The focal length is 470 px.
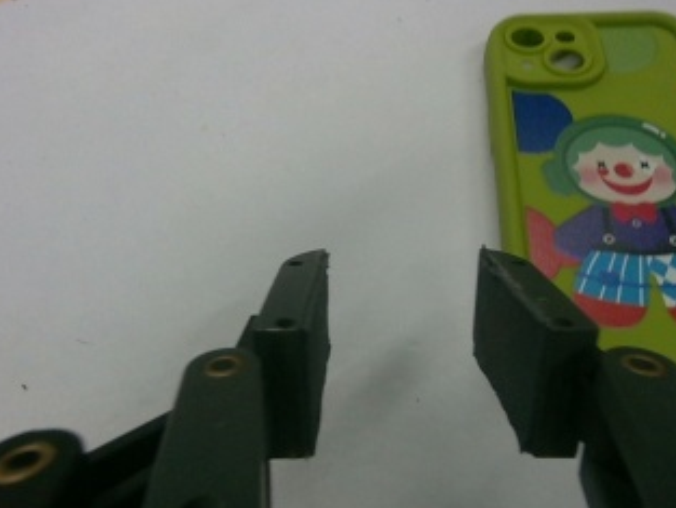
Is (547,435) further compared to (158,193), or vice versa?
(158,193)

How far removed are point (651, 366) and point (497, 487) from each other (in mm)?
66

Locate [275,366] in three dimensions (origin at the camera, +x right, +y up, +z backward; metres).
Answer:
(-0.010, -0.018, -0.074)

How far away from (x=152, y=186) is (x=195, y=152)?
0.84 inches

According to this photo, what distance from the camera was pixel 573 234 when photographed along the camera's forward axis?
5.34 inches

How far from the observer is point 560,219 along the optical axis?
0.139 metres

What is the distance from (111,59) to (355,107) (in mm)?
122

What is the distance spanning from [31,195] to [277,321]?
0.155 metres

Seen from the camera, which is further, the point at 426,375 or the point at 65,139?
the point at 65,139

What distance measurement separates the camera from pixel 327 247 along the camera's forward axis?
0.156m

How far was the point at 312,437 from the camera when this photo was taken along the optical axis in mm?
78

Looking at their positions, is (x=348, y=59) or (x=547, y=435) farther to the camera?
(x=348, y=59)

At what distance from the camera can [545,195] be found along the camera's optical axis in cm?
14.4

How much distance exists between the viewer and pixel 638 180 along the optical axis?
142 mm

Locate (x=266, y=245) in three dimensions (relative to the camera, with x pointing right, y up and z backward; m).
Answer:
(-0.024, 0.003, -0.160)

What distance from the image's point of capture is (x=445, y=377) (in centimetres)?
13.0

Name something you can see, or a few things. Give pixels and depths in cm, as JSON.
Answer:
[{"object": "case", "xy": [653, 212], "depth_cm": 13.6}]

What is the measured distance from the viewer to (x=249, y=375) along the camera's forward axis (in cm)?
6.8
